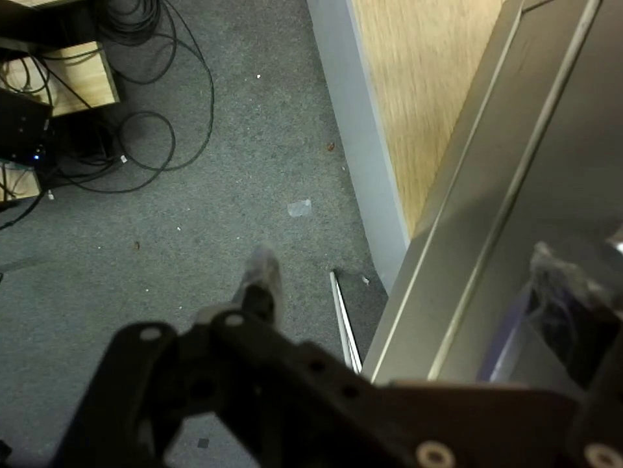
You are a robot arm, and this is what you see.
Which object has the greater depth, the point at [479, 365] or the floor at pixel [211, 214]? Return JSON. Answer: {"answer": "floor at pixel [211, 214]"}
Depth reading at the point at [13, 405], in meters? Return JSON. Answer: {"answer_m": 1.46}
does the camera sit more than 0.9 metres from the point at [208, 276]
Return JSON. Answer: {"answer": true}
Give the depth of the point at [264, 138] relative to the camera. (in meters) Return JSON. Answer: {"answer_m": 1.28}
